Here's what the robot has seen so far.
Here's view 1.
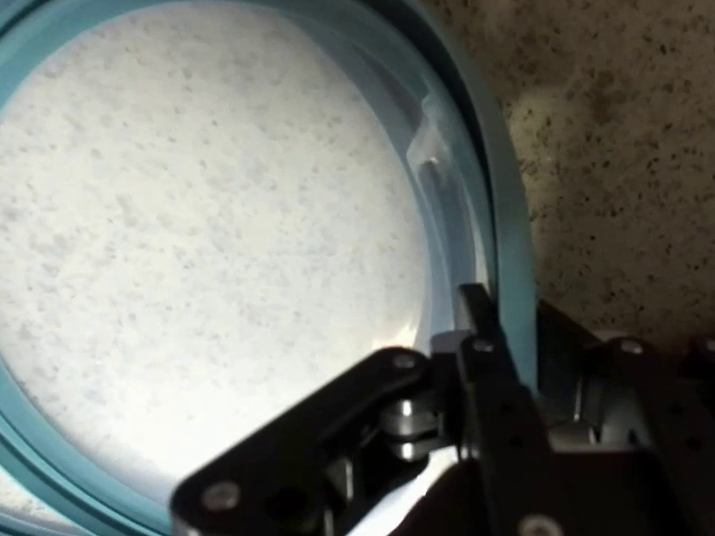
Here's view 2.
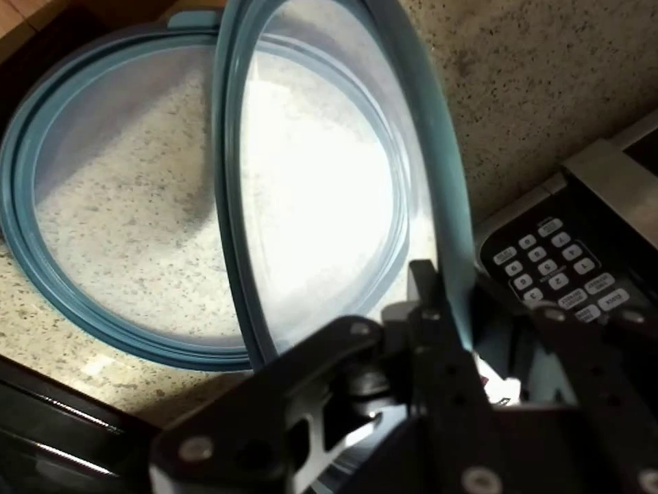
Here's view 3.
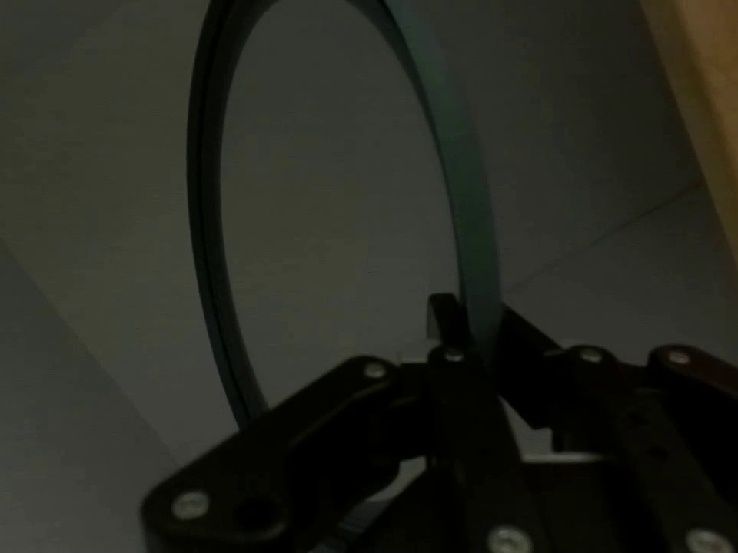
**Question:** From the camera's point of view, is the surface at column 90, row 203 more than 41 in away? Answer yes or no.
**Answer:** no

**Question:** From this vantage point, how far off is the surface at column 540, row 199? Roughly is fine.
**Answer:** around 19 in

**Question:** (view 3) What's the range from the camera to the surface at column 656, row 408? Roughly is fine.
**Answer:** around 4 in

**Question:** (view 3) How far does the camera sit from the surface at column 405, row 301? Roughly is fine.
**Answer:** around 20 in

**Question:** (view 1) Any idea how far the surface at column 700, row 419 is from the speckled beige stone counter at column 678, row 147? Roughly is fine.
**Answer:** around 6 in

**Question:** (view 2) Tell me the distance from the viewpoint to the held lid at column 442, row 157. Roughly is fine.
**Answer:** around 5 in

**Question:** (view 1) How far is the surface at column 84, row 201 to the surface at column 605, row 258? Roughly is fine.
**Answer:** around 8 in

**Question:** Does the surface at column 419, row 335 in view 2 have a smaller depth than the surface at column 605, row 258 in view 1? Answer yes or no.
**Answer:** yes

